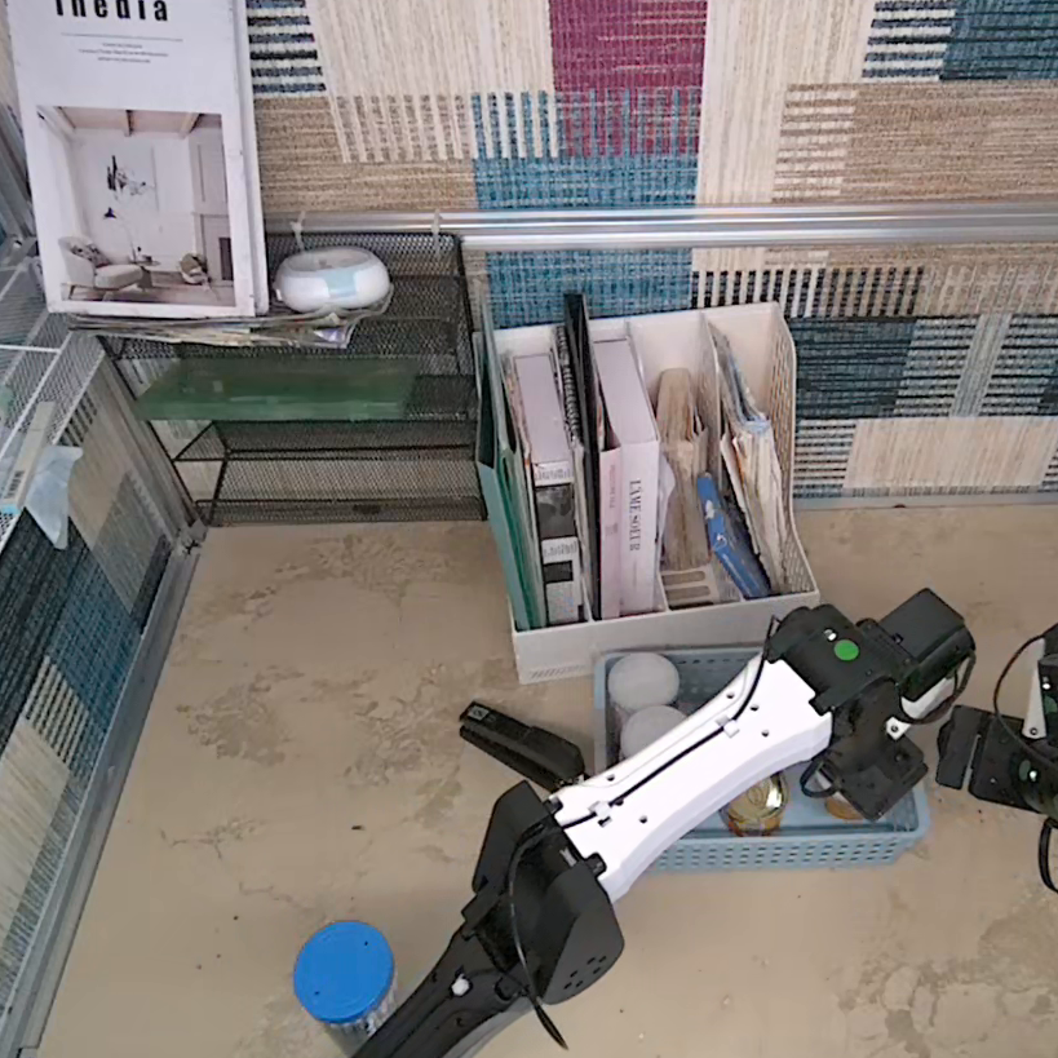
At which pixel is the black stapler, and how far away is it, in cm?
(539, 753), 96.1 cm
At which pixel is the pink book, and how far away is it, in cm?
(627, 411), 96.4 cm
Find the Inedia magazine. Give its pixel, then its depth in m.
(145, 111), 0.782 m
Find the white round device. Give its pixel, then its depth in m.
(310, 278), 0.896 m
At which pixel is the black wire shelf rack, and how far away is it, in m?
(372, 429), 1.180 m
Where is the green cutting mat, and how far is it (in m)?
(198, 389), 0.994 m
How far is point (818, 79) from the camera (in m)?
0.869
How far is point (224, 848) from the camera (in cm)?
95.2
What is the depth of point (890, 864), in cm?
92.7
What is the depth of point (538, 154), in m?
0.920
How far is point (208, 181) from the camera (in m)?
0.800
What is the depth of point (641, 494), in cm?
96.1
